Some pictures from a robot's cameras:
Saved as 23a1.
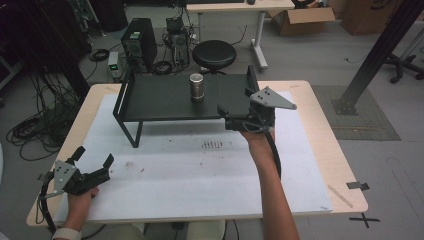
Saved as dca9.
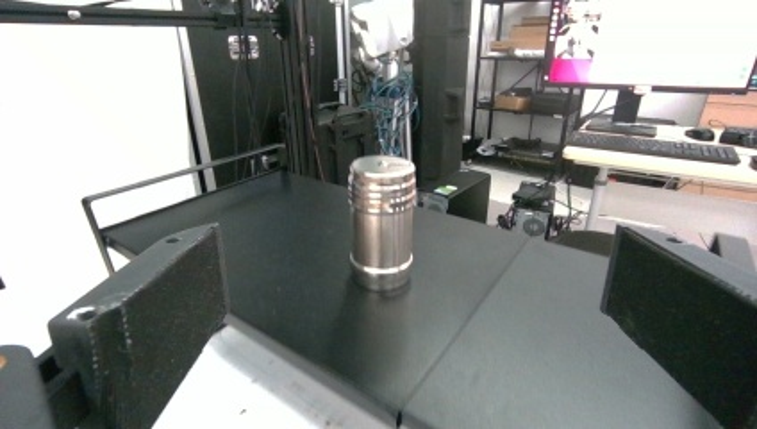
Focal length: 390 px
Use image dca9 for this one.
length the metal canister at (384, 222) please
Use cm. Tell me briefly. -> At its longest, the metal canister at (384, 222) measures roughly 8.7 cm.
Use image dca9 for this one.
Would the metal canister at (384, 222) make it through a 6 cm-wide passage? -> Yes.
